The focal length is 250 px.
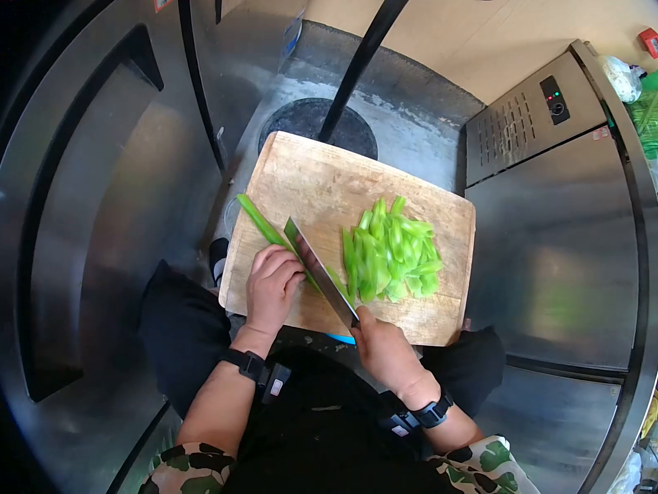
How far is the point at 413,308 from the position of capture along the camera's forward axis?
463mm

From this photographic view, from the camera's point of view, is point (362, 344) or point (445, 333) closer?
point (362, 344)

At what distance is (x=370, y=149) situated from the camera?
86.9 centimetres

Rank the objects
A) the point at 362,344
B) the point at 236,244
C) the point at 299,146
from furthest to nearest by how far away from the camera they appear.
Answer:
1. the point at 299,146
2. the point at 236,244
3. the point at 362,344

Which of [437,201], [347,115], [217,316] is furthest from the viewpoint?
[347,115]

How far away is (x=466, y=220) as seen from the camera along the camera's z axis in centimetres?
51.9

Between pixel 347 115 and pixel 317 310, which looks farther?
pixel 347 115

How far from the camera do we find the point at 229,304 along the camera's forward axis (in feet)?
1.279

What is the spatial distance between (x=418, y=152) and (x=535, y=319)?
2.684 feet

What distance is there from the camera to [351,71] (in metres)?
0.476

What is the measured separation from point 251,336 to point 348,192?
29.9 cm

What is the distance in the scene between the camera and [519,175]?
0.583m

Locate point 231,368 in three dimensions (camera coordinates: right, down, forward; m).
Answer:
(-0.136, 0.160, 0.295)

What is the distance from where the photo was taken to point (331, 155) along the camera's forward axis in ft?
1.514

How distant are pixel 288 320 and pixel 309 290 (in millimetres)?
63

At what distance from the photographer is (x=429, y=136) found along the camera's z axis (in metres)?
1.019

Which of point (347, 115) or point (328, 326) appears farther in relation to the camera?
point (347, 115)

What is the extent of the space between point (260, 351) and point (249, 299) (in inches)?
3.01

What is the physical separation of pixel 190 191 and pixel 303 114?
563 millimetres

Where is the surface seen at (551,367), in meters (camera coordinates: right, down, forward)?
(0.476, 0.267, 0.344)

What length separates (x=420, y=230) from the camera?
1.486ft

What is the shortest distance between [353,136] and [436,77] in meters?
0.426

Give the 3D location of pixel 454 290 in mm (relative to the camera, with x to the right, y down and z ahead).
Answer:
(266, 93, 489)
